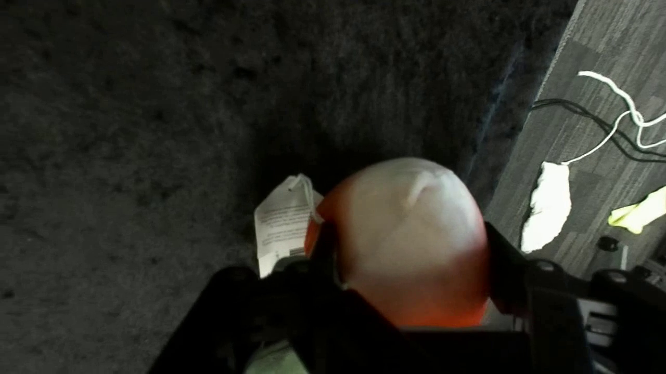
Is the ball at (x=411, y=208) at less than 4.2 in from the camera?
No
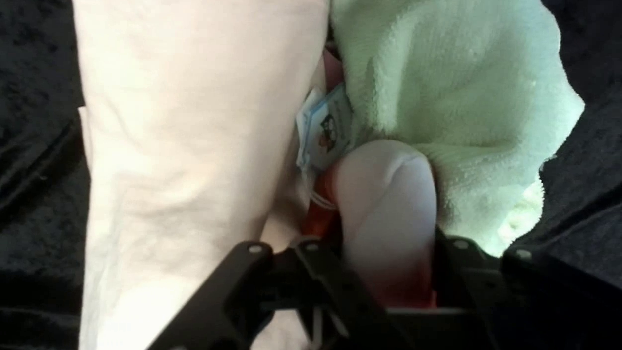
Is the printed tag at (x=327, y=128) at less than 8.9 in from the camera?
Yes
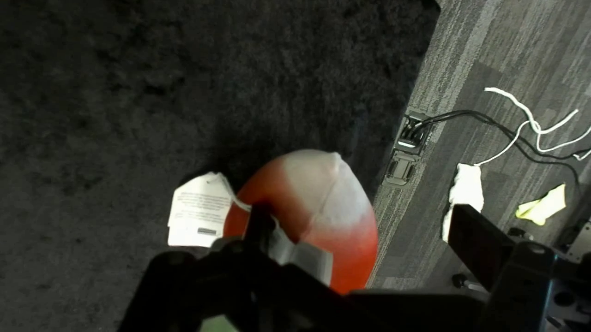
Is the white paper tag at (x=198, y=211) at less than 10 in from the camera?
Yes
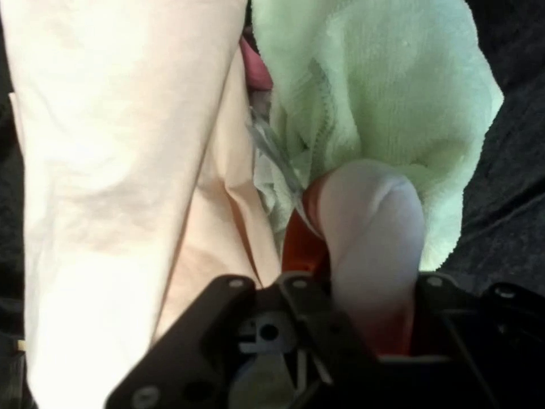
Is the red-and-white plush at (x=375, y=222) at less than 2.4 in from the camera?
No
